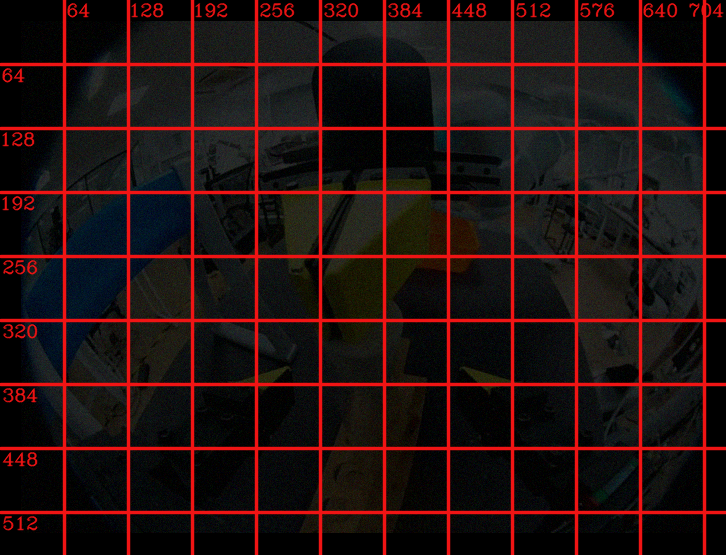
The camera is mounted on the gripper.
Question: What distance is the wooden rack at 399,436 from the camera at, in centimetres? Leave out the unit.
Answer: 19.6

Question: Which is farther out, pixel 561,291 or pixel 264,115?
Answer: pixel 264,115

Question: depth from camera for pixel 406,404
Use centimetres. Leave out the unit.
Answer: 22.6

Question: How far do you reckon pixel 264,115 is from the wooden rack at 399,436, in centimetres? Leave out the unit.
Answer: 690.3

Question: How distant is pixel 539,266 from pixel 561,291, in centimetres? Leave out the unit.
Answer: 166.3

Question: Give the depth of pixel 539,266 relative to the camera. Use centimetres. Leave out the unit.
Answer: 46.2

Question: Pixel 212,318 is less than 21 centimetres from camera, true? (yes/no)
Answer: no

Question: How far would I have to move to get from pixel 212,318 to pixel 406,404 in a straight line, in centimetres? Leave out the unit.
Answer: 30.7

